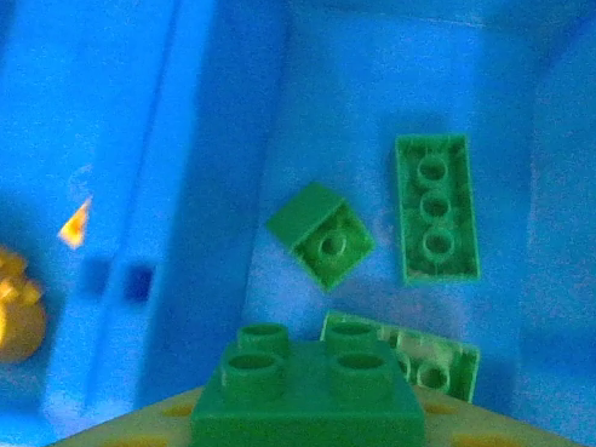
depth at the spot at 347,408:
64 mm
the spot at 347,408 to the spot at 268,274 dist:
157 mm
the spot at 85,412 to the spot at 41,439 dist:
74 mm
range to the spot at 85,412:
106 mm
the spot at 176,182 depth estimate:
117 mm
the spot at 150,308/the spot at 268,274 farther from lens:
The spot at 268,274
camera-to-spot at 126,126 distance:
120 mm
